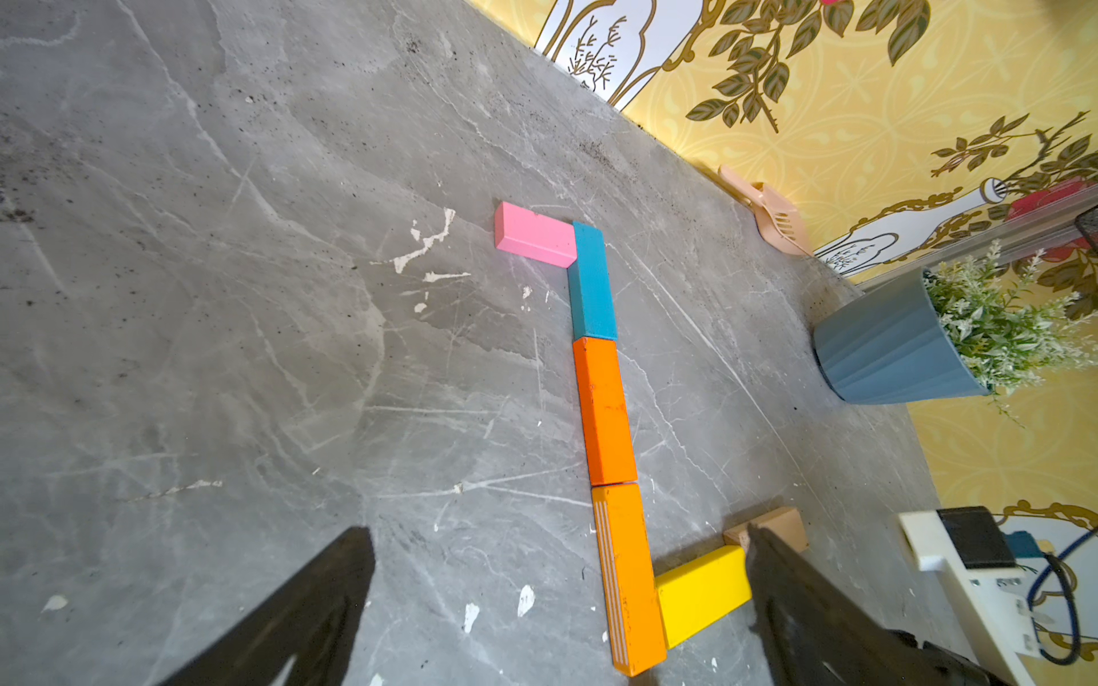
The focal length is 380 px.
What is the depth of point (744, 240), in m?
0.486
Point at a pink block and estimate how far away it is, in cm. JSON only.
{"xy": [535, 236], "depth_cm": 26.7}
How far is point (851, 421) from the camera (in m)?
0.471
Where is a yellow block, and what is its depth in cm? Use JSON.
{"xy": [703, 589], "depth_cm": 24.1}
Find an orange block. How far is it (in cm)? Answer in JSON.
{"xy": [635, 620], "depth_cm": 21.0}
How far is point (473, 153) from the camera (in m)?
0.283
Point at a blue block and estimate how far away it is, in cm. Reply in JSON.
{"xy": [589, 277], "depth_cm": 28.4}
